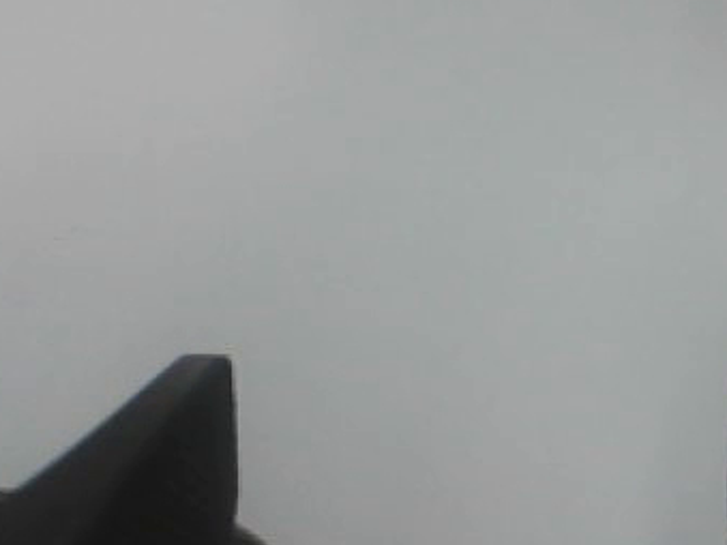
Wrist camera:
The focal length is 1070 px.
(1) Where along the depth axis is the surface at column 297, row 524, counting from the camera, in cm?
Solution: I'd estimate 34.2 cm.
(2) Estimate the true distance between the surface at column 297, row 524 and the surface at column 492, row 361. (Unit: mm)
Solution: Estimated: 78 mm.
